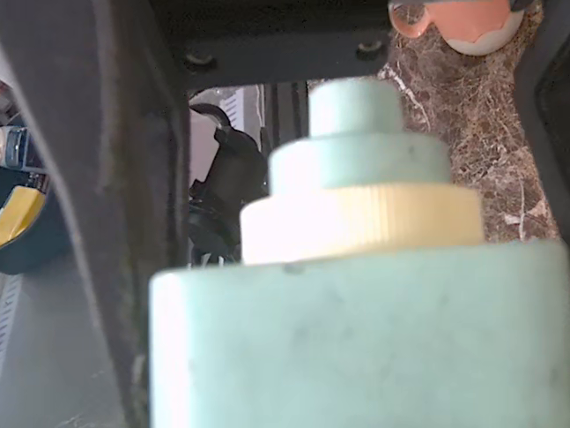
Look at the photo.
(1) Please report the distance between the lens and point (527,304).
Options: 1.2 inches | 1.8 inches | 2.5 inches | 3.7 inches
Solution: 2.5 inches
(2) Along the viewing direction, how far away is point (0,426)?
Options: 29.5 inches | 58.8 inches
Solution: 29.5 inches
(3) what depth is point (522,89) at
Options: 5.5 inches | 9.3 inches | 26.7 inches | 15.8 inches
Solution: 5.5 inches
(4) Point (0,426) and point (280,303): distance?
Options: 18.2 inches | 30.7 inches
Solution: 30.7 inches
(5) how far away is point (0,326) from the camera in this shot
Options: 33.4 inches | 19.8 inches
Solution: 33.4 inches
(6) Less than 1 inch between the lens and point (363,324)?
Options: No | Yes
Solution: No
